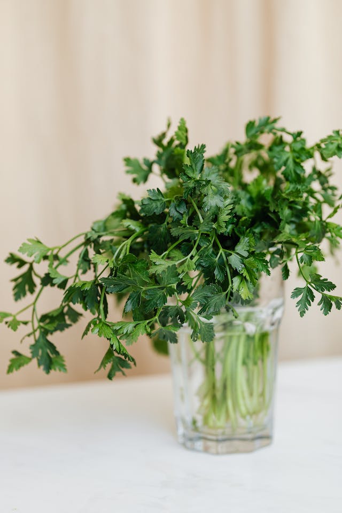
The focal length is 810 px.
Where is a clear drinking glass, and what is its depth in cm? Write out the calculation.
Location: (230, 378)
Edge pixels: (204, 450), (273, 272)
Size in the image = √((273 - 204)² + (450 - 272)²) = 191 px
True size ≈ 13.5 cm
Distance = focal length · true size / size in the image = 810 · 13.5 / 191 = 57.3 cm
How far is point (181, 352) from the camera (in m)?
0.580
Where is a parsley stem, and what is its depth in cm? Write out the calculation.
Location: (101, 303)
Edge pixels: (102, 286), (102, 320)
Size in the image = 320 - 286 = 34 px
True size ≈ 2.1 cm
Distance = focal length · true size / size in the image = 810 · 2.1 / 34 = 50.0 cm
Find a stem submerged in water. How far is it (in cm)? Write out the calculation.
Location: (235, 380)
Edge pixels: (224, 428), (242, 325)
Size in the image = √((242 - 224)² + (428 - 325)²) = 105 px
True size ≈ 7.4 cm
Distance = focal length · true size / size in the image = 810 · 7.4 / 105 = 57.1 cm
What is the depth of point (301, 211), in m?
0.541
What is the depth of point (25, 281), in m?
0.552
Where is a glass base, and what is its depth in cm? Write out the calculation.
Location: (223, 441)
Edge pixels: (178, 440), (271, 442)
Size in the image = √((271 - 178)² + (442 - 440)²) = 93 px
True size ≈ 6.6 cm
Distance = focal length · true size / size in the image = 810 · 6.6 / 93 = 57.5 cm
